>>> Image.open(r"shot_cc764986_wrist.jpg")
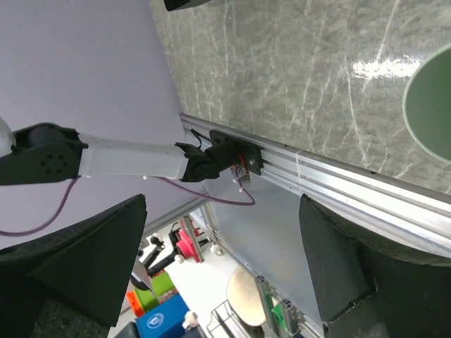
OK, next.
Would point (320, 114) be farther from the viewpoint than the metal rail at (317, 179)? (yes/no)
no
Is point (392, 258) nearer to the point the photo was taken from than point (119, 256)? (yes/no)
yes
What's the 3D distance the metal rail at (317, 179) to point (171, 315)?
267.9 cm
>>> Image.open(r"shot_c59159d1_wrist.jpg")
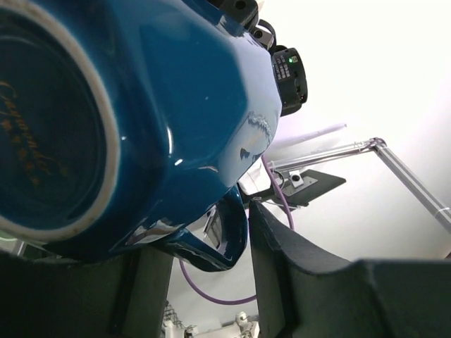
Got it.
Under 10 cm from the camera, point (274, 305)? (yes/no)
yes
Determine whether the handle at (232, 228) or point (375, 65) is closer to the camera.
the handle at (232, 228)
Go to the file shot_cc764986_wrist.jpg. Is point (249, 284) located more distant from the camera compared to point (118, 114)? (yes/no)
yes
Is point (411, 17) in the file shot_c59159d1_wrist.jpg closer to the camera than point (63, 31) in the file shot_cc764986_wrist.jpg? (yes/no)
no
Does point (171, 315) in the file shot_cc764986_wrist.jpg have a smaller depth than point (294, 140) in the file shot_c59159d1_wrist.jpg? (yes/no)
no
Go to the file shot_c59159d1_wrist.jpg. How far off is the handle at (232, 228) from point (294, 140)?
88.4 cm
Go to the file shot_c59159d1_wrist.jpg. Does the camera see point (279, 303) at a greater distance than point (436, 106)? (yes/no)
no
